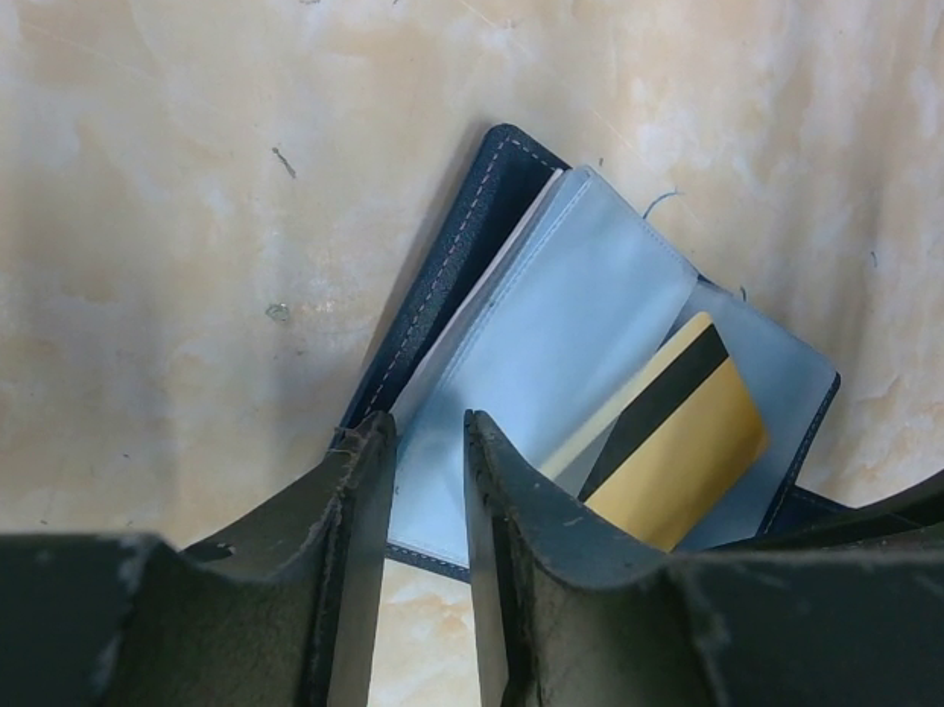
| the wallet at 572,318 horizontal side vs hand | right |
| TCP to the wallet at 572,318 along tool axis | 1.8cm |
